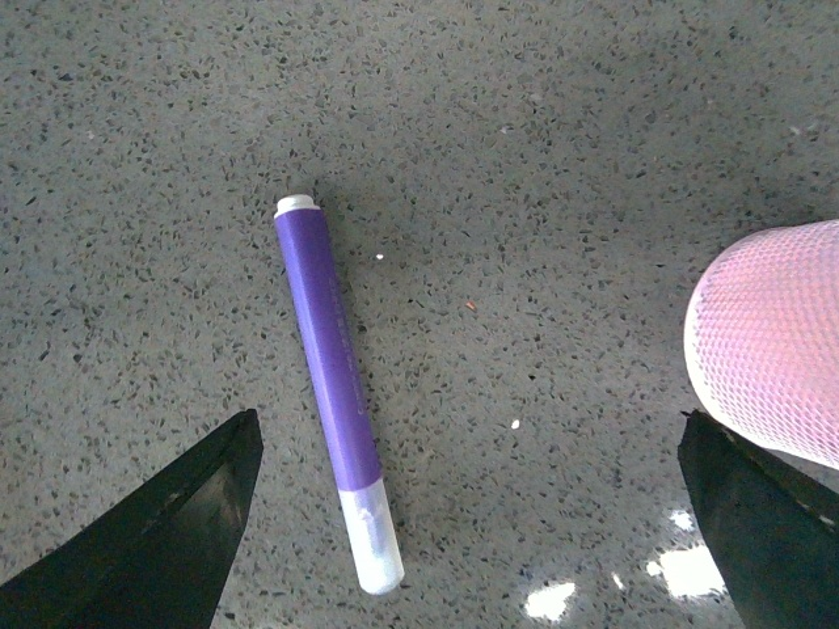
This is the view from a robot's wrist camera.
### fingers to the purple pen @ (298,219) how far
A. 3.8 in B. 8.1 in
A

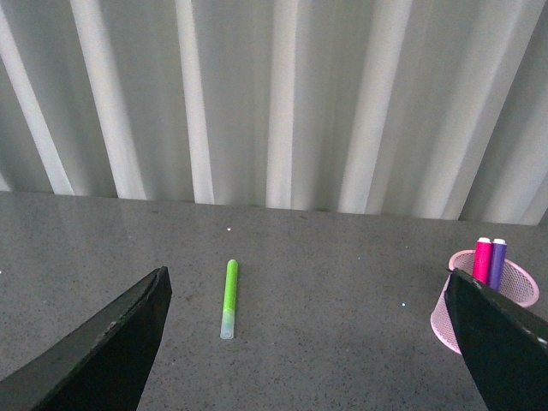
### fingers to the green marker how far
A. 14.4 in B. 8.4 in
A

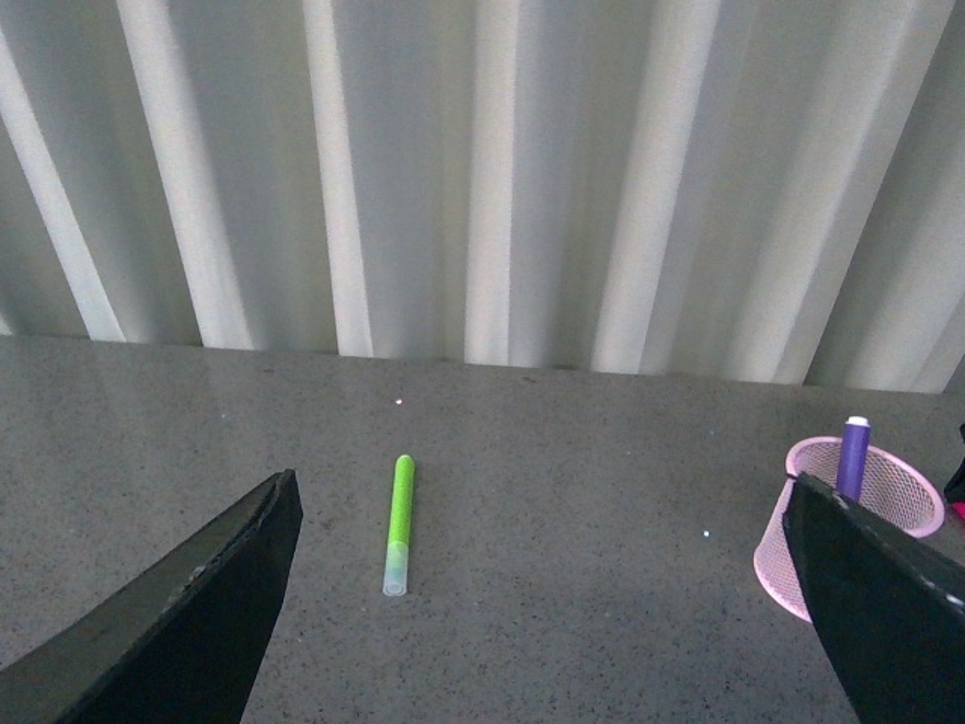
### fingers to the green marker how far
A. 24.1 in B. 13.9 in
B

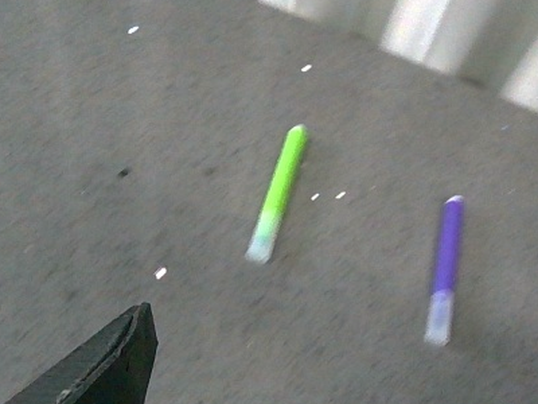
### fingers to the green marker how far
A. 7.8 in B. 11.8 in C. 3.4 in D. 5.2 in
B

